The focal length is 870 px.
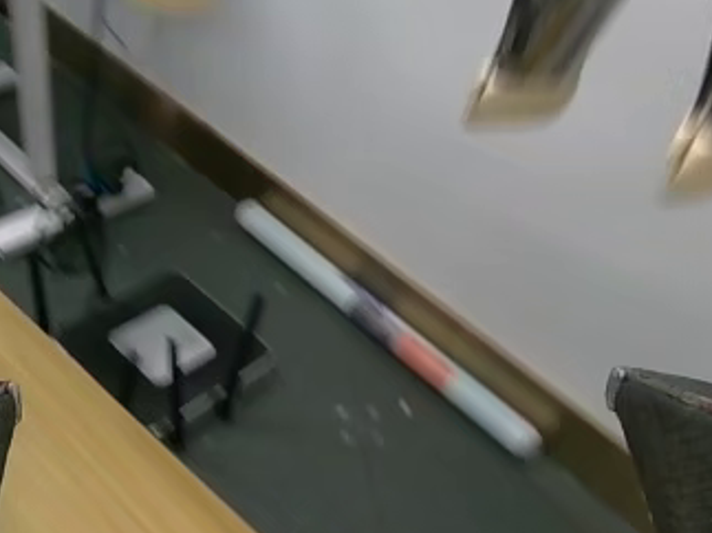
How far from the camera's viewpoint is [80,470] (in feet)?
1.041

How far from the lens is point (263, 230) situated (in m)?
1.369

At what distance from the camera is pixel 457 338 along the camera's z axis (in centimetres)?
128.0

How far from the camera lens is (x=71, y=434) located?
327 millimetres

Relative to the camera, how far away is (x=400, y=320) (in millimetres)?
1285

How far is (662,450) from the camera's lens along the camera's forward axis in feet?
0.324
